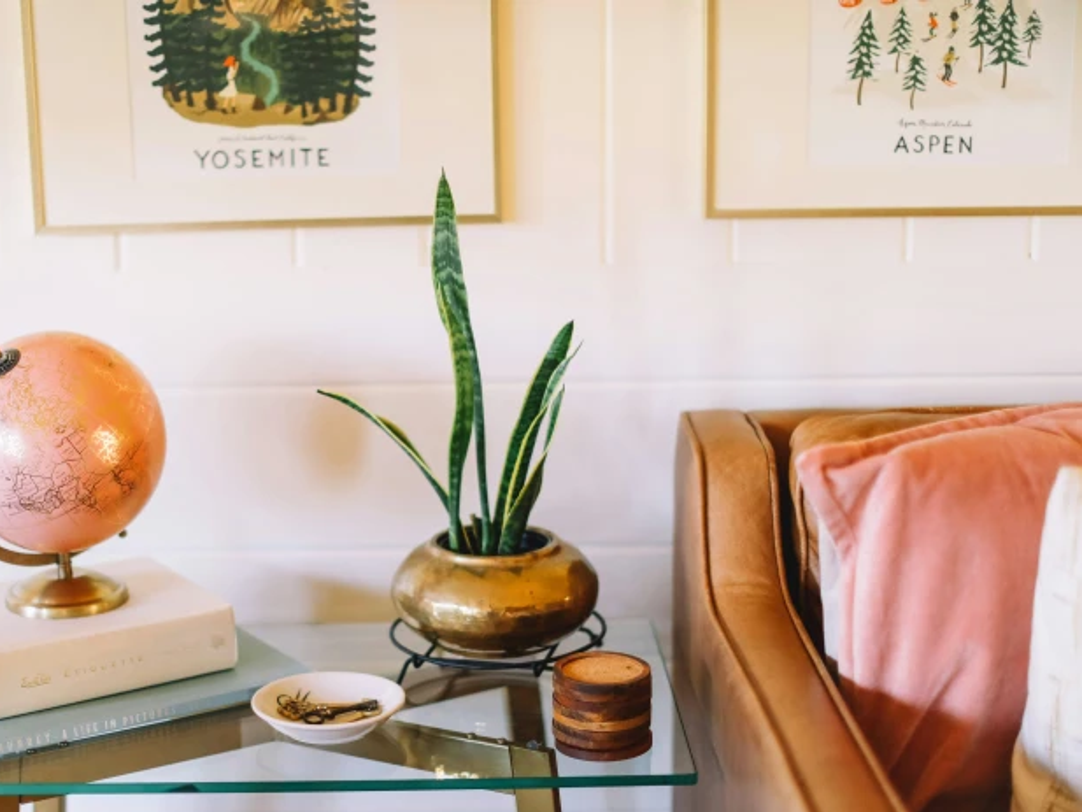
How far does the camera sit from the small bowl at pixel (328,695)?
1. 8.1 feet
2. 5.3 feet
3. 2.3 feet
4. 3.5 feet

2

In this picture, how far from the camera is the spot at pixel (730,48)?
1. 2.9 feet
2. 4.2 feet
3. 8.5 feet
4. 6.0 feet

4

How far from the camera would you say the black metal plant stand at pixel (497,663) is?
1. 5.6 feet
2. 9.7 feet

1

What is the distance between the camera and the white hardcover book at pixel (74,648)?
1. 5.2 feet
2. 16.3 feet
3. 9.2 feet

1

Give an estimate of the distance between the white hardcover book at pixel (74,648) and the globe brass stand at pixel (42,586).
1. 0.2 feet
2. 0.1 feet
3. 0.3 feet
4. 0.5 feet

3

